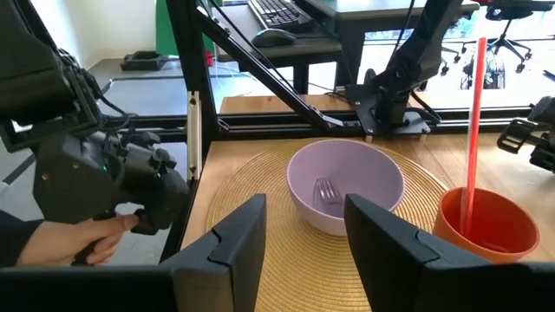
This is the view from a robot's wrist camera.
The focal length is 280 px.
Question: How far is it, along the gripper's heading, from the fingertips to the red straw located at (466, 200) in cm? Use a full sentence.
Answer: The gripper's remaining advance to be level with the red straw located at (466, 200) is 15.9 cm.

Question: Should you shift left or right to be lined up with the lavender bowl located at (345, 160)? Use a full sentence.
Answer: The lavender bowl located at (345, 160) is positioned to the gripper's right.

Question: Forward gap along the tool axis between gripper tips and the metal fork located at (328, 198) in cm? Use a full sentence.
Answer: Measured along the approach axis, the fingertips are short of the metal fork located at (328, 198) by 27.4 cm.

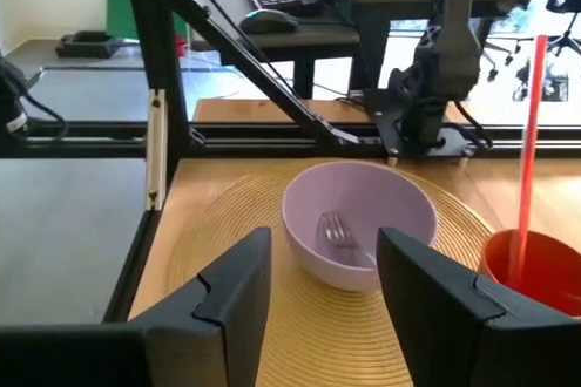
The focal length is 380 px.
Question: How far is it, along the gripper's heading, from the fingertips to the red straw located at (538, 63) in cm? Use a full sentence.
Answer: The gripper's remaining advance to be level with the red straw located at (538, 63) is 19.0 cm.

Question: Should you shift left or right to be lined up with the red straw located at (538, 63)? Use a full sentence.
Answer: The red straw located at (538, 63) is positioned to the gripper's right.

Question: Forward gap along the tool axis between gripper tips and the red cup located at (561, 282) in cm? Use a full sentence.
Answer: Measured along the approach axis, the fingertips are short of the red cup located at (561, 282) by 14.7 cm.

